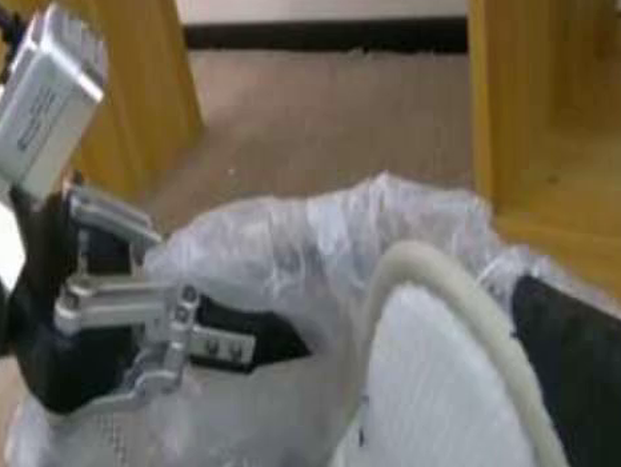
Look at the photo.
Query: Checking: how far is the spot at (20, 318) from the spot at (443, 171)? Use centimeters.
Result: 76.5
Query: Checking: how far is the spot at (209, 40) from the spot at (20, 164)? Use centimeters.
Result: 126.5
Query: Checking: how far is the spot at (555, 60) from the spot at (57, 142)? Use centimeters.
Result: 59.7
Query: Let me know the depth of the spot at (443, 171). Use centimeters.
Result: 91.3
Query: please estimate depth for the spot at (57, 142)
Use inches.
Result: 8.1
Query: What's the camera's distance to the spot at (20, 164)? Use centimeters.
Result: 20.2
